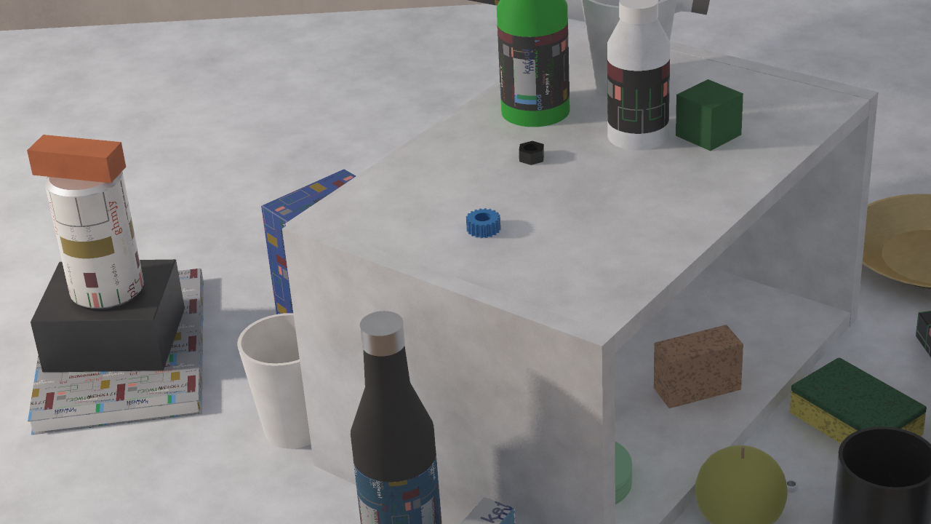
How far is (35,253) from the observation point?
1.65 metres

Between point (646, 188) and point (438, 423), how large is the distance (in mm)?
240

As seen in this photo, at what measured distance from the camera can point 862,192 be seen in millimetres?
1394

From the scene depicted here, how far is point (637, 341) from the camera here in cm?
144.1

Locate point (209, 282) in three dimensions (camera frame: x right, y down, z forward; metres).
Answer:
(-0.252, 0.020, 1.589)

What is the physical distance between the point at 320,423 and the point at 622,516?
0.26 m

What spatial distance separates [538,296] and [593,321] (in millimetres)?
49

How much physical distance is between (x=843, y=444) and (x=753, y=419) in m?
0.14

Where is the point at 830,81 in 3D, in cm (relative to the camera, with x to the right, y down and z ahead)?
(31.1, -15.3, 137.5)

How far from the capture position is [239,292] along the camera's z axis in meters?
1.57

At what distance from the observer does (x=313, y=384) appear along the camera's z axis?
1.29 m

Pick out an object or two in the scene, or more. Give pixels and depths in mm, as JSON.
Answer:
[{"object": "block", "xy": [76, 159], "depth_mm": 1366}, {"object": "box", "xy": [697, 366], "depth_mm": 1343}]

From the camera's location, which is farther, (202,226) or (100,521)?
(202,226)

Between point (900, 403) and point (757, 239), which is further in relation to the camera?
point (757, 239)

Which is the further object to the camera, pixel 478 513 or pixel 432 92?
pixel 432 92

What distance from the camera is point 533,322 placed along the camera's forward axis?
1.10m

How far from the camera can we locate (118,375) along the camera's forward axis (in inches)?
56.70

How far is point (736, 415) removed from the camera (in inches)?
52.93
